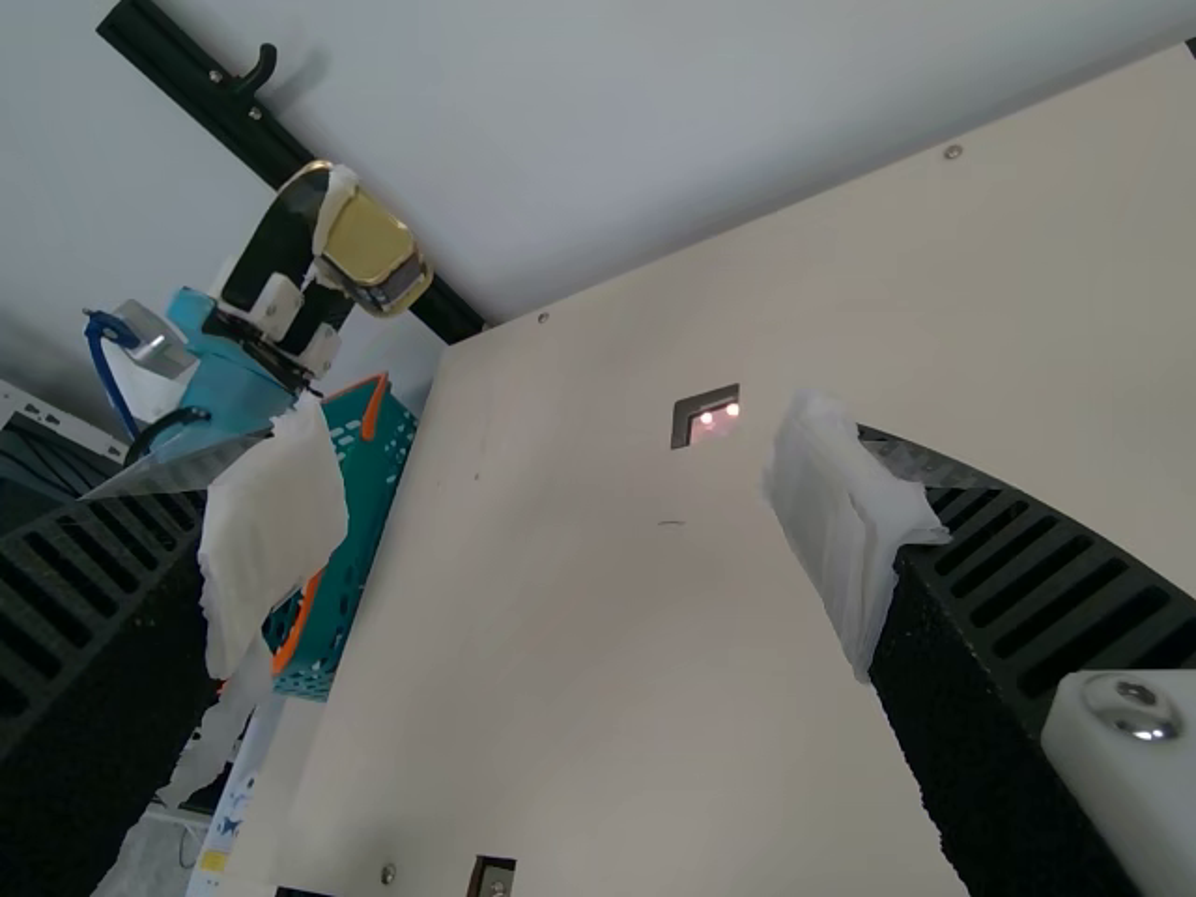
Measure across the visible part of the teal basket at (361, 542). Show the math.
Physical size ≈ 36.9 cm
Opposite edges: (296, 695), (379, 377)
Apparent size = √((379 - 296)² + (695 - 377)²) = 329 px
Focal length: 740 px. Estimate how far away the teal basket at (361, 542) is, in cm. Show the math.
Depth = focal length × physical size / apparent size = 740 × 36.9 / 329 = 83.0 cm
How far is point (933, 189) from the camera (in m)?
0.590
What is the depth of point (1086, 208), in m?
0.499
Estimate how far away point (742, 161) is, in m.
0.710
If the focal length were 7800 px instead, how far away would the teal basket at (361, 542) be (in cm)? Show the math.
Depth = focal length × physical size / apparent size = 7800 × 36.9 / 329 = 874.8 cm
